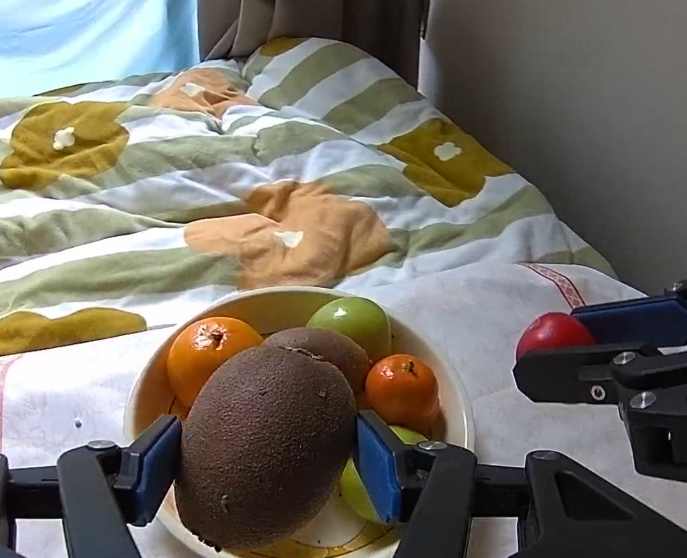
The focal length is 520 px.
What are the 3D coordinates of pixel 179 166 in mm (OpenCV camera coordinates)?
(-254, -180, 782)

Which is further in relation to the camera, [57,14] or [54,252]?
[57,14]

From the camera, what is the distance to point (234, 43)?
1174mm

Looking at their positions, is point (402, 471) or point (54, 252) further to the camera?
point (54, 252)

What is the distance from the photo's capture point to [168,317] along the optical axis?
0.597m

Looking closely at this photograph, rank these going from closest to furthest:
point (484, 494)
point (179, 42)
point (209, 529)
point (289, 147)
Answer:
point (484, 494) < point (209, 529) < point (289, 147) < point (179, 42)

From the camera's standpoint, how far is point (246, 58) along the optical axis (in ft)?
3.989

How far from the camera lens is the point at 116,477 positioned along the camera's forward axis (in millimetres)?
96

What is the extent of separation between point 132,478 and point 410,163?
871 millimetres

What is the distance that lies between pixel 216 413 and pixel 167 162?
0.727m

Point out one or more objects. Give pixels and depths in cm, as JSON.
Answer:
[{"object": "large brown kiwi", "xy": [264, 446], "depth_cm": 12.6}, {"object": "rumpled flowered duvet", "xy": [67, 213], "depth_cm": 70.9}, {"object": "cream bowl", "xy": [457, 381], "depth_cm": 31.2}, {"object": "wall", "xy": [625, 67], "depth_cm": 80.9}]

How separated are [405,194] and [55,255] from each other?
21.24 inches

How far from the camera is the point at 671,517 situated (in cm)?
28.4

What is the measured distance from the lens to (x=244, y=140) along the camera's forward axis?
0.851 meters

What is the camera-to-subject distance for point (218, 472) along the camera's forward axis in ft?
0.404

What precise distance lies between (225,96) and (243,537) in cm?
107.9

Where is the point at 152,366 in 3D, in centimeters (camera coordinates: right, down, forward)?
(-11.3, 5.2, 29.3)

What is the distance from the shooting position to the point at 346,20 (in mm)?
1284
